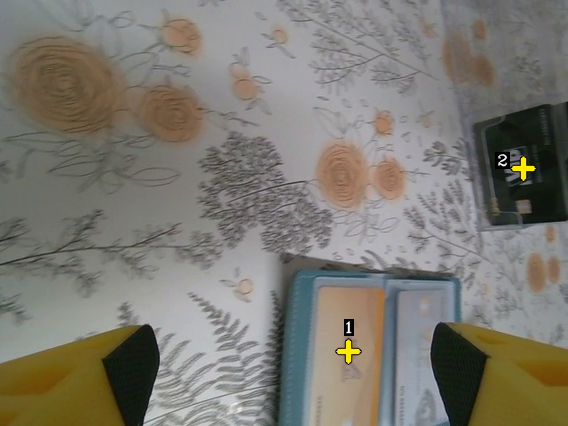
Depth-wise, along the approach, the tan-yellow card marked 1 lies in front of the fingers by 7.0 centimeters.
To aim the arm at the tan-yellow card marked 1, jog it 3.2 centimeters to the right and 8.0 centimeters down.
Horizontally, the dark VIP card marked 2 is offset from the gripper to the right.
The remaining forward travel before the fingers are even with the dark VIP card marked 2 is 19.0 centimeters.
